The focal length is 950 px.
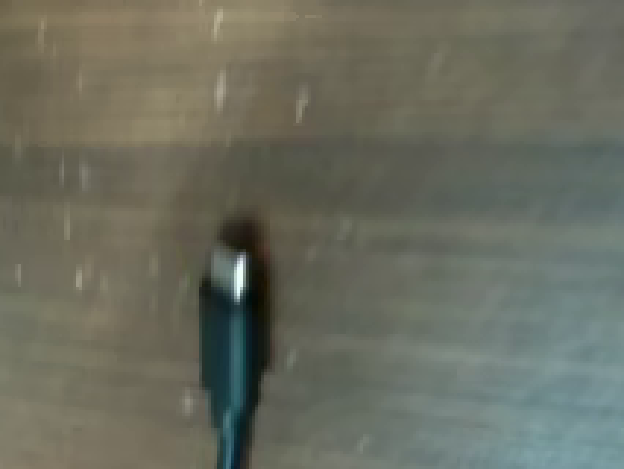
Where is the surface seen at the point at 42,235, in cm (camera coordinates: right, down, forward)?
(-4.8, 0.0, 16.7)

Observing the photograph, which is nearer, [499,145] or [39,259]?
[499,145]

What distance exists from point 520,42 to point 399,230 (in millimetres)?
32

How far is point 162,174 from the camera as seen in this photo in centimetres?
15.2

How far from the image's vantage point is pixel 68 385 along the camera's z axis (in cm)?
17.9

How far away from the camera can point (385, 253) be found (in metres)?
0.14

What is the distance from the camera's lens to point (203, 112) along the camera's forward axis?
145 millimetres

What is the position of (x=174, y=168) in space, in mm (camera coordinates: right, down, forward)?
(-22, -10, 151)

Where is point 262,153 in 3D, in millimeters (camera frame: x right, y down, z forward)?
(-8, -12, 144)

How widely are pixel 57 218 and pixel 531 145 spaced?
3.24 inches

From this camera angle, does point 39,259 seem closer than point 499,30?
No

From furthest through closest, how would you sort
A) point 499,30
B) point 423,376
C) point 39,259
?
point 39,259 > point 423,376 > point 499,30

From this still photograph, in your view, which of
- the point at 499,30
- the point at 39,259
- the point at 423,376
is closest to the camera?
the point at 499,30

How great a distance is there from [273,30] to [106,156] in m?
0.04

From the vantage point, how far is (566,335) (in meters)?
0.14

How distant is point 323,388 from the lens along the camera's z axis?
15.6 cm

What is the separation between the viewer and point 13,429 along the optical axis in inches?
7.51

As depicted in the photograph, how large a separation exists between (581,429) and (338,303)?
0.133ft

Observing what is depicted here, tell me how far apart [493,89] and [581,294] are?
0.101 feet

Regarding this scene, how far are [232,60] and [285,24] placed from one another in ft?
0.03

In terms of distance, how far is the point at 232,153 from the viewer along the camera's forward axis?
0.15 meters

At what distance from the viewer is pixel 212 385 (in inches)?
6.26
